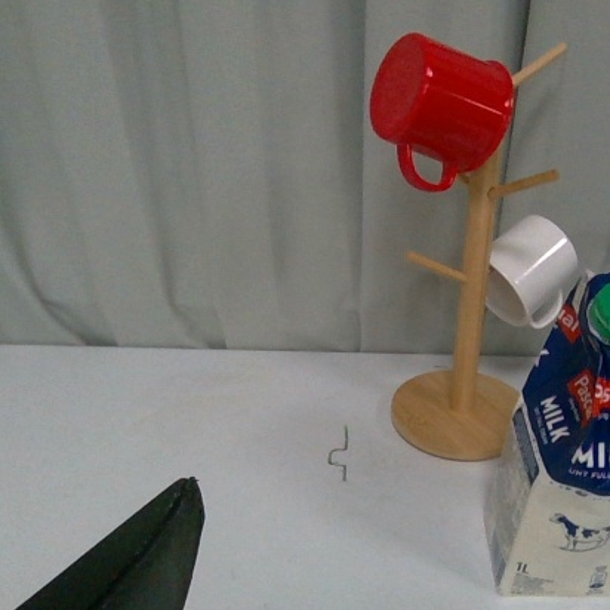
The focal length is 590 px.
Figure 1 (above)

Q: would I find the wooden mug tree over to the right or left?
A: Right.
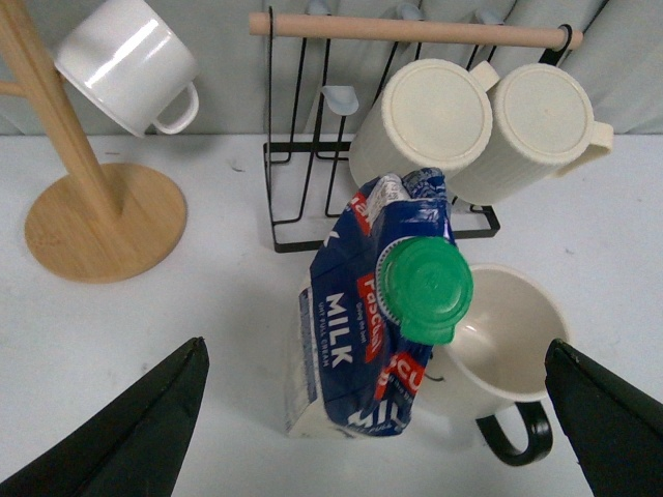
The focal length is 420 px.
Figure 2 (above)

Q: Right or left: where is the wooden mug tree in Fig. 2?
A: Left.
